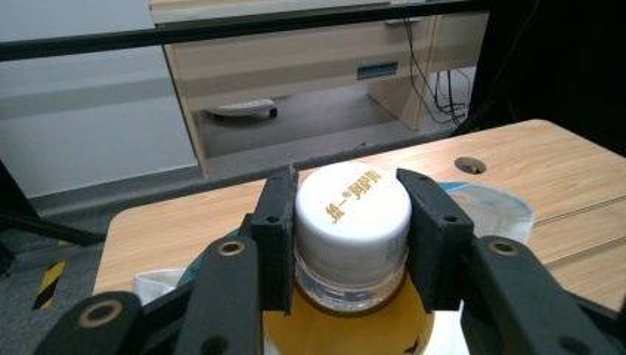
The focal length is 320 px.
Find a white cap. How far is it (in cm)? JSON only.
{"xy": [353, 203], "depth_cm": 8.7}
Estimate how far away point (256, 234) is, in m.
0.075
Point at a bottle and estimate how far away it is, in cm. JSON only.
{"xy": [359, 315], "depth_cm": 8.8}
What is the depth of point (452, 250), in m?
0.074
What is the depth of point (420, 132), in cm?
179.3
